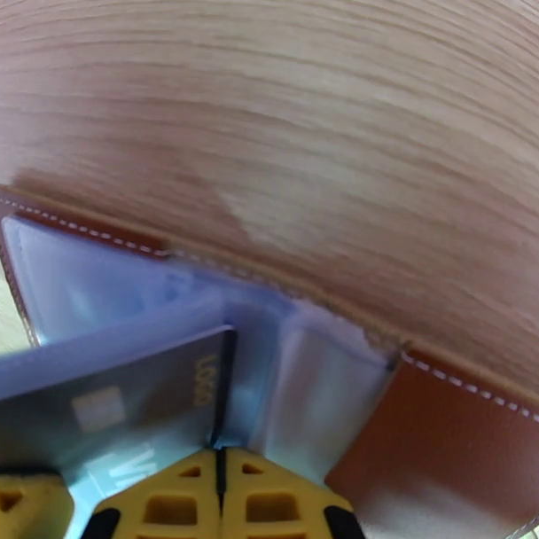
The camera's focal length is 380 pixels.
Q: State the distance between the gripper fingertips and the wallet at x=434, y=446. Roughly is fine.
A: I estimate 2 in.
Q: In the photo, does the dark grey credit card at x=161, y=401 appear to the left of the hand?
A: Yes
